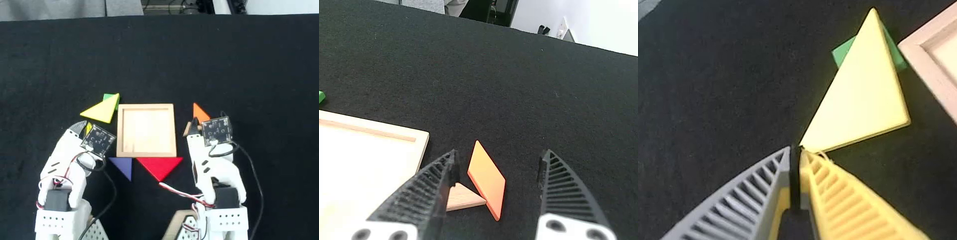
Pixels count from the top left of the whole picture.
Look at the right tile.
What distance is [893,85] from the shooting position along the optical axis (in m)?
0.192

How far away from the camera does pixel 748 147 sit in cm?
24.3

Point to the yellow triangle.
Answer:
[862, 92]

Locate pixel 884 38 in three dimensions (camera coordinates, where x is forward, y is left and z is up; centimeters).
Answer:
(20.2, -4.8, 4.5)

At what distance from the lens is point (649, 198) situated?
27.6 cm

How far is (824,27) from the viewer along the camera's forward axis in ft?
0.818

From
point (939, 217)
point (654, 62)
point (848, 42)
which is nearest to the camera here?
point (939, 217)

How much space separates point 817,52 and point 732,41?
88 mm

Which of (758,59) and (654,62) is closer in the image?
(758,59)

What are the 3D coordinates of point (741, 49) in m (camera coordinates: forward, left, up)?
(0.290, 0.043, 0.054)

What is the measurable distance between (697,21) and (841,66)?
0.184 m

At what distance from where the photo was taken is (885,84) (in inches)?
7.67

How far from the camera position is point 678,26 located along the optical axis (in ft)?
1.179

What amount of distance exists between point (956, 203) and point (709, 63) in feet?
0.716

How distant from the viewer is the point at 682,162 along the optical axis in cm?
27.3

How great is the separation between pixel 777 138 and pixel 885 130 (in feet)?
0.234

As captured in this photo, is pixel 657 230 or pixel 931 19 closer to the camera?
pixel 931 19

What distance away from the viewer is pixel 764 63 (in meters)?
0.268
